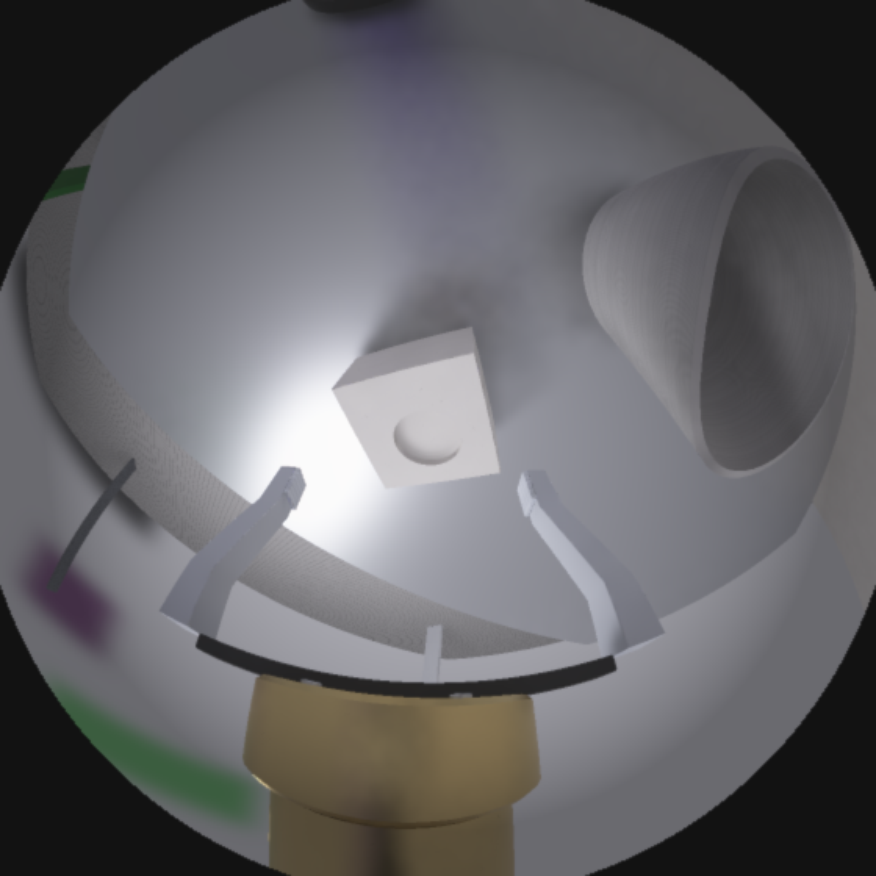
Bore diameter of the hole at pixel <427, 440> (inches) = 1.6 inches
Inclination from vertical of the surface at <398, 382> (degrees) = 90 deg
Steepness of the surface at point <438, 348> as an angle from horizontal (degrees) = 90 deg
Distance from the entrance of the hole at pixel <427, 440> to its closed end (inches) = 0.2 inches
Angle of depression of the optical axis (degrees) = 52 deg
